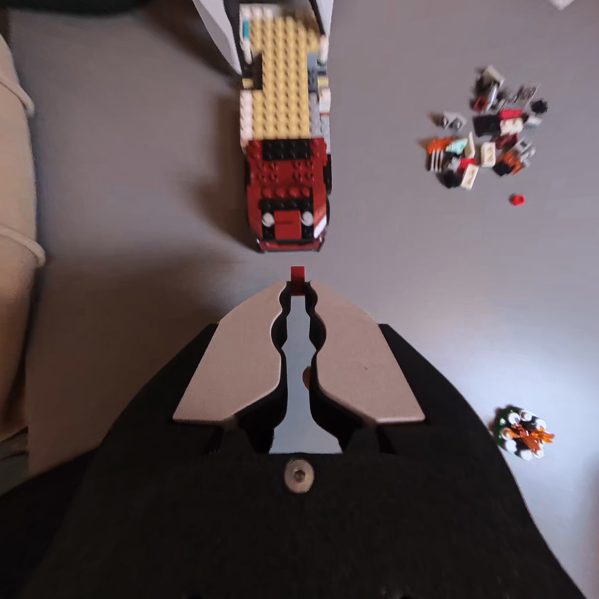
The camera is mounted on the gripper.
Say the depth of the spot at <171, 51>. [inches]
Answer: Around 8.0 in.
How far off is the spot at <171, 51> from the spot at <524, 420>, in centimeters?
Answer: Around 38.2 cm.
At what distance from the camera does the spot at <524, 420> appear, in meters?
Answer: Around 0.171 m.
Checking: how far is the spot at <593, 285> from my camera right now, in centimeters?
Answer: Around 18.5 cm.
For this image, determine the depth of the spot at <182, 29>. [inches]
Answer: Around 8.0 in.
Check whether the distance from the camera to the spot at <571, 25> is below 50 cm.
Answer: Yes.
